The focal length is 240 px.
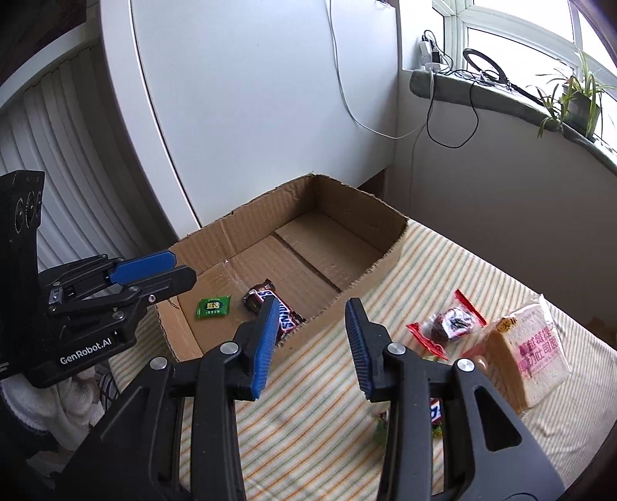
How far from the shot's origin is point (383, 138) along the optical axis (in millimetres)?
611

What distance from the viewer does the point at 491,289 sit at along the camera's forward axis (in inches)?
9.10

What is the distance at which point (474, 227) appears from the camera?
0.594 metres

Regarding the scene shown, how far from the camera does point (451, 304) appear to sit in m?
0.229

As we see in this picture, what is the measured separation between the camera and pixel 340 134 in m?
0.483

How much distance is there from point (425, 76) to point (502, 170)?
31.7 centimetres

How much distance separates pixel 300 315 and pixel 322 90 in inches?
15.58

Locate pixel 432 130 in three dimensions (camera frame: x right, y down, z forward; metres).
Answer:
(0.341, -0.313, 0.541)

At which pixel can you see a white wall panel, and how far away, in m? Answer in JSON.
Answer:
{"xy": [251, 116], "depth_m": 0.317}

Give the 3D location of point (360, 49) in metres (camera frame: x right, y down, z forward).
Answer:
(0.112, -0.426, 0.384)

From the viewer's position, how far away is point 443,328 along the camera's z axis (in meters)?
0.186

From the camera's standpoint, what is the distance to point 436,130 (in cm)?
53.4

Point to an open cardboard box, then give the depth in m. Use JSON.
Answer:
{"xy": [355, 208], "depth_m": 0.301}

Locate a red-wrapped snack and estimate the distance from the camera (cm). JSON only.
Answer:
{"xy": [447, 324], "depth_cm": 18.7}

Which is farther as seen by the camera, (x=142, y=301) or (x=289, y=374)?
(x=289, y=374)

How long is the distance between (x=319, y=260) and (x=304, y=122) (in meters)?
0.266

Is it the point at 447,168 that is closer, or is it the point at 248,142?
the point at 248,142

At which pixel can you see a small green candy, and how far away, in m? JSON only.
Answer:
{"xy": [213, 307], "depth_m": 0.243}

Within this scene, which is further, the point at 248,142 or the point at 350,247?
the point at 248,142

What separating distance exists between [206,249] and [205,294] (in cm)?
5.5

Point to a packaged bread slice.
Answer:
(528, 347)

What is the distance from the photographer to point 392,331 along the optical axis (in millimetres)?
220
